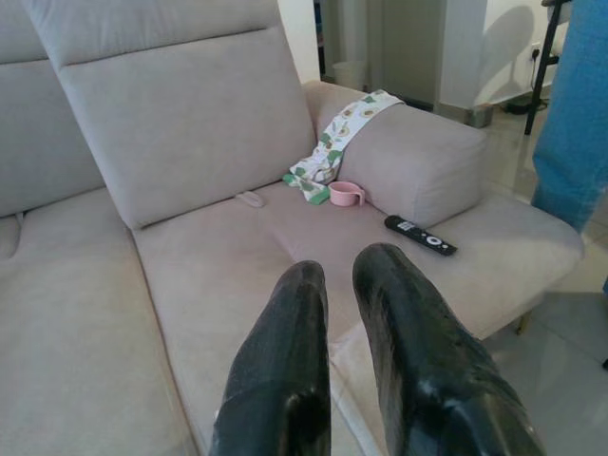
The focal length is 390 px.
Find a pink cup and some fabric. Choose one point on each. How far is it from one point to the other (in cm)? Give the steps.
Pink cup: at (345, 194), depth ≈ 95.0 cm
Fabric: at (315, 170), depth ≈ 106.6 cm
Offset across the image ≈ 10.4 cm
Depth offset = 106.6 - 95.0 = 11.6 cm
Total distance = sqrt(offset across the image^2 + depth offset^2) = sqrt(10.4^2 + 11.6^2) = 15.6 cm
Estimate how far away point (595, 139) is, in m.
0.896
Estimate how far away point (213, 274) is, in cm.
82.7
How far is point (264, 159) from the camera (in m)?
1.082
